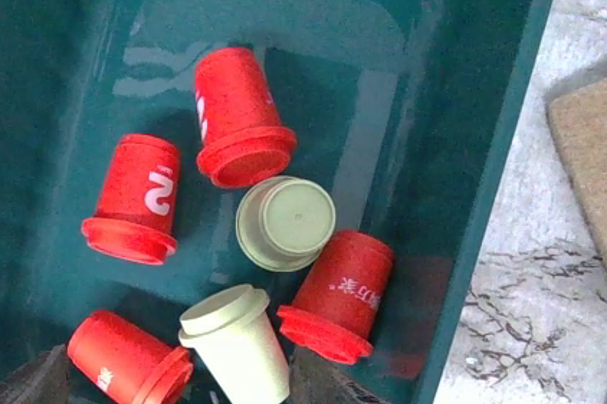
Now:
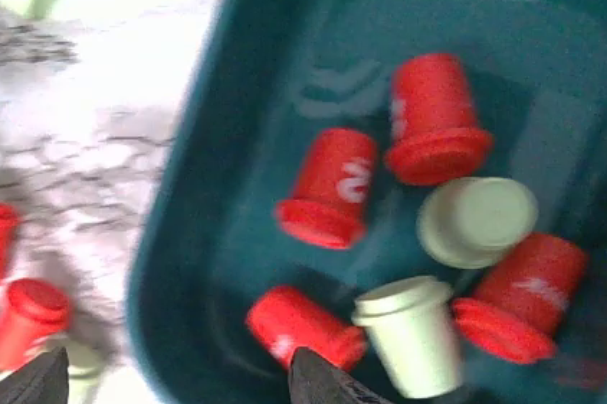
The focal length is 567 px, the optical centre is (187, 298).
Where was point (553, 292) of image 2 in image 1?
[363, 291]
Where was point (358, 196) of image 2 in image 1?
[164, 207]
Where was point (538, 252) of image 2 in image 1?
[348, 251]
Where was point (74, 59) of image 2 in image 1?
out of view
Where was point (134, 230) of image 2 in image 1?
out of view
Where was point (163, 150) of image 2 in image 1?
out of view
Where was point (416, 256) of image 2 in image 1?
[237, 262]
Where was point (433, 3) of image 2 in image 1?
out of view
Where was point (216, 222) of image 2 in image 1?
[20, 246]
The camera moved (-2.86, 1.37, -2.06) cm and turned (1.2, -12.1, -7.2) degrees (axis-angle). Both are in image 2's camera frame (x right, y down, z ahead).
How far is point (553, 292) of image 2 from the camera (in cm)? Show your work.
Same point in image 1: (363, 291)
Lens distortion: small
Without the rotation = (363, 291) rotated by (-1.2, 12.1, 7.2) degrees = (504, 335)
Parallax in x = 504 − 553 = -49 px
Pixels from centre = 504 − 187 = 317 px
Depth = (focal length × move right − pixels from centre × move ahead) / parallax = (567 × (-2.86) − 317 × (-2.06)) / (-49) = (-1621.62 − (-653.02)) / (-49) = -968.6 / (-49) = 19.8 cm
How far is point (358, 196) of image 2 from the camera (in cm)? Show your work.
Same point in image 1: (164, 207)
Lens distortion: small
Without the rotation = (164, 207) rotated by (-1.2, 12.1, 7.2) degrees = (295, 223)
Parallax in x = 295 − 358 = -63 px
Pixels from centre = 295 − 187 = 108 px
Depth = (focal length × move right − pixels from centre × move ahead) / parallax = (567 × (-2.86) − 108 × (-2.06)) / (-63) = (-1621.62 − (-222.48)) / (-63) = -1399.14 / (-63) = 22.2 cm
